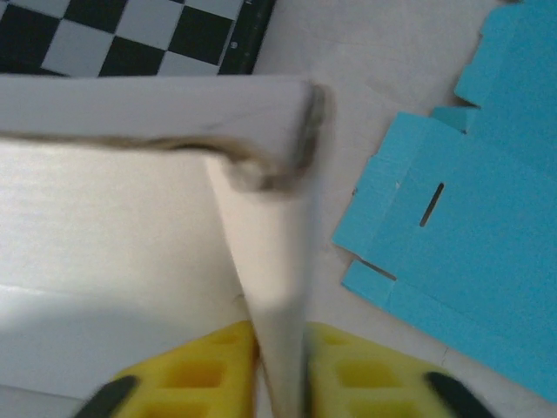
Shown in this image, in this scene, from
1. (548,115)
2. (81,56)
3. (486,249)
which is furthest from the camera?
(548,115)

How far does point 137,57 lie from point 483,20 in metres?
0.31

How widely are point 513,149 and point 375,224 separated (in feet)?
0.44

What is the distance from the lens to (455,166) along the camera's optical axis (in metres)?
0.27

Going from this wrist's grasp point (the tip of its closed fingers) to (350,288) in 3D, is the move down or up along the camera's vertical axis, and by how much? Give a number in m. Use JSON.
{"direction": "down", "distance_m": 0.026}

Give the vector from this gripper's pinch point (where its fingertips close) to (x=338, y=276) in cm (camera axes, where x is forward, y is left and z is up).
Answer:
(18.1, -5.0, -1.8)

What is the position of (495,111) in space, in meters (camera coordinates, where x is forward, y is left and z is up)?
(0.282, -0.184, 0.083)

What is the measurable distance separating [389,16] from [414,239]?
0.21 meters

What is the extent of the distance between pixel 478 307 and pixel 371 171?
0.13 meters

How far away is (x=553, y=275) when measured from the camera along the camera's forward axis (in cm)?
26.6

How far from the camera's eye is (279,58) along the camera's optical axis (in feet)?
0.98

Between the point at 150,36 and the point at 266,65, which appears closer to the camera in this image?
the point at 150,36

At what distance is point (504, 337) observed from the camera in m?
0.26

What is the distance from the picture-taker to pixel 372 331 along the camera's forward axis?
0.27m

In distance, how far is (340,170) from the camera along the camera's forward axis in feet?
0.94

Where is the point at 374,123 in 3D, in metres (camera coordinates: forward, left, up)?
(0.295, -0.087, 0.075)

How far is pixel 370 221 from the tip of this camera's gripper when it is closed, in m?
0.19

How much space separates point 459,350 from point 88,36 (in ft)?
1.19

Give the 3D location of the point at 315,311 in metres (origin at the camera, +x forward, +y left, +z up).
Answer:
(0.268, -0.032, -0.079)

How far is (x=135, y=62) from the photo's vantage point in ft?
0.81

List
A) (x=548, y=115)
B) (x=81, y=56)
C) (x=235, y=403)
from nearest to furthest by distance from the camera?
(x=235, y=403), (x=81, y=56), (x=548, y=115)

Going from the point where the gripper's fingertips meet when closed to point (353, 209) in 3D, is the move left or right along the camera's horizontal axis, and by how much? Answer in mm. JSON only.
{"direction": "right", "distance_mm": 63}

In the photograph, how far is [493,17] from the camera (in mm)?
316

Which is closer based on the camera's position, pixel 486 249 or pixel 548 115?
pixel 486 249

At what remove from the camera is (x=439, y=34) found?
313 mm

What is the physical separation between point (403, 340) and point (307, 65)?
0.24 meters
